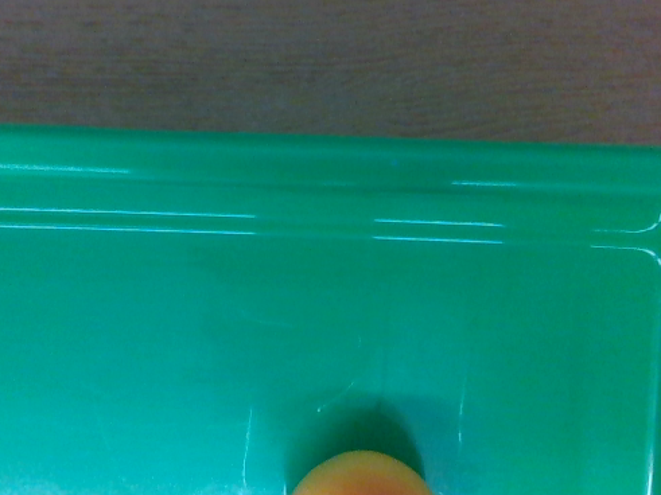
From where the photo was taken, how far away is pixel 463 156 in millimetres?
197

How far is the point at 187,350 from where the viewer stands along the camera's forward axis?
0.330m

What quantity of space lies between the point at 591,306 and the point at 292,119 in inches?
5.51

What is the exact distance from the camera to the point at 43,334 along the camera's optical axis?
0.327 meters

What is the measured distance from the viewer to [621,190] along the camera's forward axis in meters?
0.197

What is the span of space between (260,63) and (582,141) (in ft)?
0.430

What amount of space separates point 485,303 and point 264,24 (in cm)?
14.1

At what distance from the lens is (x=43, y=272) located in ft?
1.065

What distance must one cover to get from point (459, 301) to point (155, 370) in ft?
0.411

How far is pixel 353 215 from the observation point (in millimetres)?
327

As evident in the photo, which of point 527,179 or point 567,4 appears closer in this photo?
point 527,179

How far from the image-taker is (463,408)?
0.336m

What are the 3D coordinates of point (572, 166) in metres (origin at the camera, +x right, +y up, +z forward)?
(0.057, 0.019, 0.197)

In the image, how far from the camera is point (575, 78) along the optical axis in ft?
1.076

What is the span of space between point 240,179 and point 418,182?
1.68 inches

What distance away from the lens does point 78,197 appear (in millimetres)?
320

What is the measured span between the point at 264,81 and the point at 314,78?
0.020m

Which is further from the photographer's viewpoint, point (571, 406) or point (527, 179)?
point (571, 406)

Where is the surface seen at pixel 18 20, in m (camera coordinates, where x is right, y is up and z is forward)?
(-0.122, 0.089, 0.318)

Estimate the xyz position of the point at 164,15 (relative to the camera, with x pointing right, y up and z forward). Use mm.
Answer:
(-65, 91, 320)
